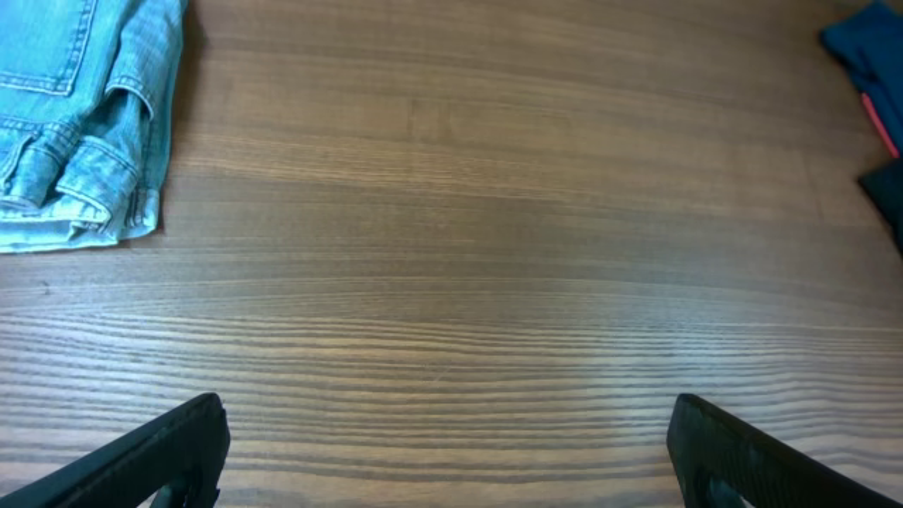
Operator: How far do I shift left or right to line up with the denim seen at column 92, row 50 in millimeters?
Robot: left 273 millimetres
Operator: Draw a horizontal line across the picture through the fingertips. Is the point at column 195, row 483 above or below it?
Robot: below
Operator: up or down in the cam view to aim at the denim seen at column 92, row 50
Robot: up
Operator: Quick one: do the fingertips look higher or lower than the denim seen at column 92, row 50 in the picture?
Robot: lower
